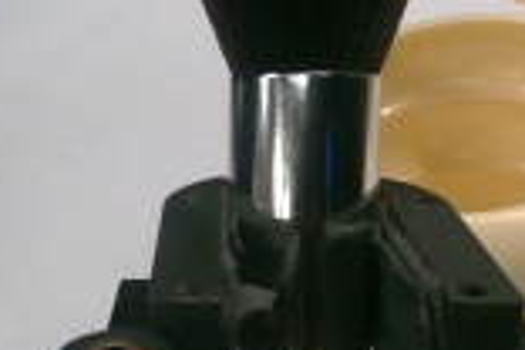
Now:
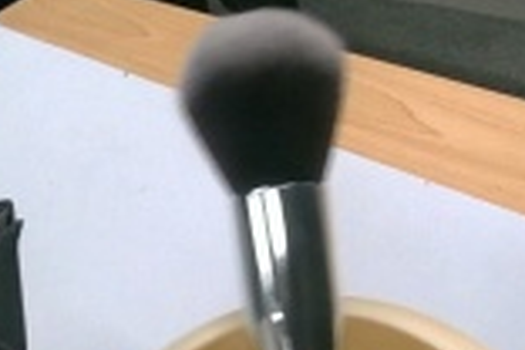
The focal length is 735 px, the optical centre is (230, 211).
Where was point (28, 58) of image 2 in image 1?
out of view
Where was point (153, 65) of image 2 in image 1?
out of view
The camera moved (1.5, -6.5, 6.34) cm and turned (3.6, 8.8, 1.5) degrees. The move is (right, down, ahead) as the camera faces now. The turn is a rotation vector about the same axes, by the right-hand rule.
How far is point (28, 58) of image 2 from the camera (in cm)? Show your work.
In image 1: out of view, so can't triangulate
Estimated depth ≈ 47.1 cm
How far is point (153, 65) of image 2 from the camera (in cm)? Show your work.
In image 1: out of view, so can't triangulate
Estimated depth ≈ 47.7 cm
